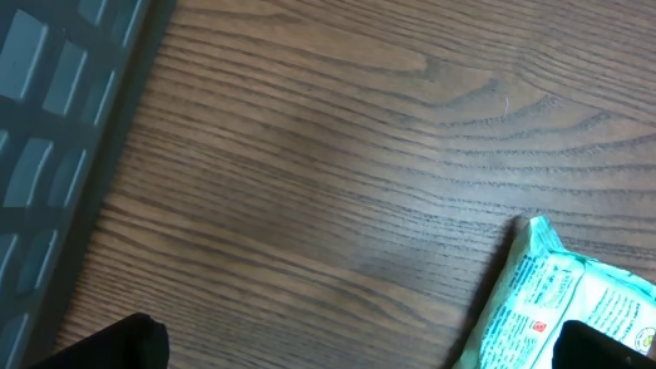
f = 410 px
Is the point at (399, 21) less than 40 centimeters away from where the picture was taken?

yes

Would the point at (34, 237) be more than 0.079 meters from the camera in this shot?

yes

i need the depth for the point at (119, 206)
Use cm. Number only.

22.6

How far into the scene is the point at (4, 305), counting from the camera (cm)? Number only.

16.1

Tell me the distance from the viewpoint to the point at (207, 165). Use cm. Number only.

22.4

